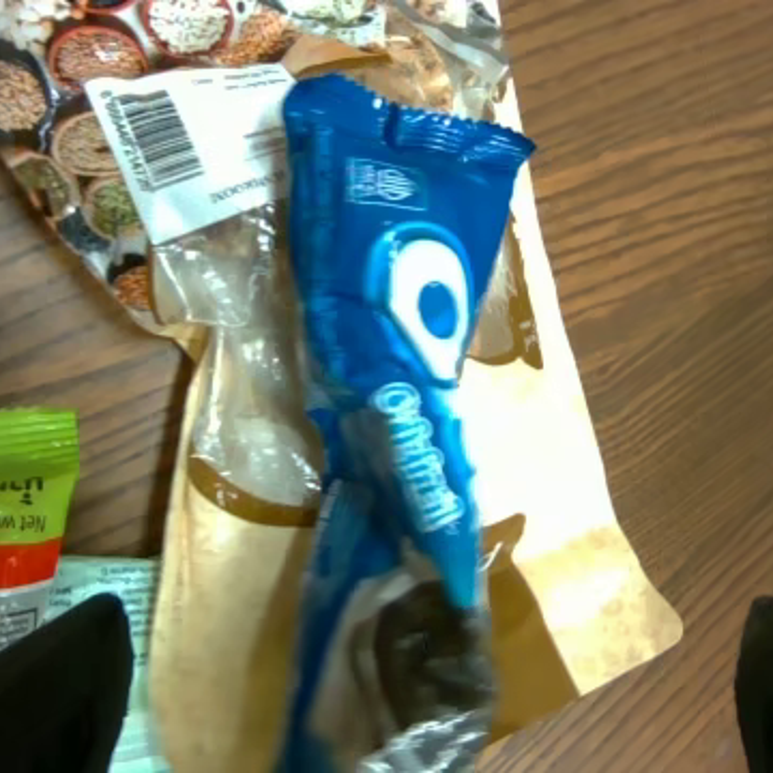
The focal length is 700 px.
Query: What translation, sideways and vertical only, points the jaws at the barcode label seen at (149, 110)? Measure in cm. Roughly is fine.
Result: 6 centimetres left / 6 centimetres up
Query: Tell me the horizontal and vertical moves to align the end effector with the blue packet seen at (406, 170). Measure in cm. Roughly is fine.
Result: 0 centimetres left / 5 centimetres up
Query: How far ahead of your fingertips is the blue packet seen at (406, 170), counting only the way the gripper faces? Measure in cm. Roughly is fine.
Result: 9 centimetres
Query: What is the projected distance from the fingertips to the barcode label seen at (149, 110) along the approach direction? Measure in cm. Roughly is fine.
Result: 10 centimetres
